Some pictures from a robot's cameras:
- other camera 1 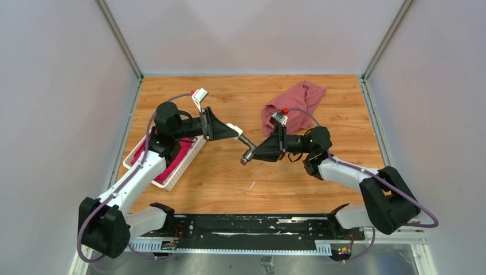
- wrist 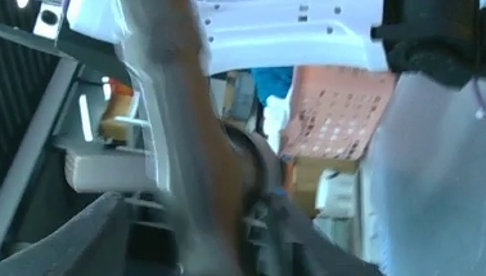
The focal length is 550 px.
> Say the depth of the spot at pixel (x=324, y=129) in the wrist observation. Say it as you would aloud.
nine hundred eighty-four millimetres
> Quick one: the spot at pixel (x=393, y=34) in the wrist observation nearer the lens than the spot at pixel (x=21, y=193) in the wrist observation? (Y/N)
Y
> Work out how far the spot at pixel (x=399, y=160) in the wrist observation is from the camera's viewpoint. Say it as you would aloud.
eight hundred fifty-one millimetres
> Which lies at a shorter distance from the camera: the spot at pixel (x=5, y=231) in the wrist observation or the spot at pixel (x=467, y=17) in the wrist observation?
the spot at pixel (x=467, y=17) in the wrist observation
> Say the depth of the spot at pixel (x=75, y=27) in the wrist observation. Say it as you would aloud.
four hundred sixty-nine millimetres
